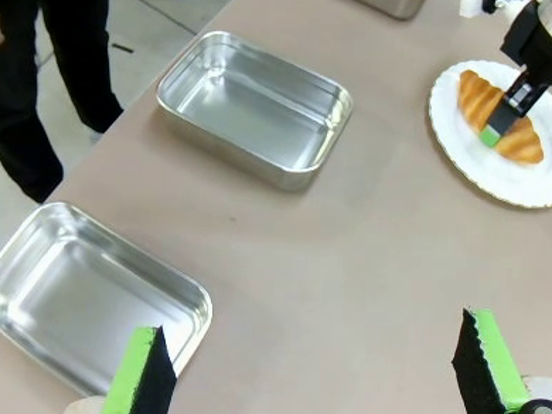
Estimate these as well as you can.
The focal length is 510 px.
depth to the spot at pixel (549,7):
0.422 m
larger camera distance the spot at pixel (355,294) or the spot at pixel (7,6):
The spot at pixel (7,6)
the spot at pixel (241,173) range from camera:
0.533 m
estimated depth of the spot at pixel (333,196):
0.536 m
camera depth of the spot at pixel (245,182):
0.529 m
the spot at pixel (498,7) distance from lens:
0.501 m
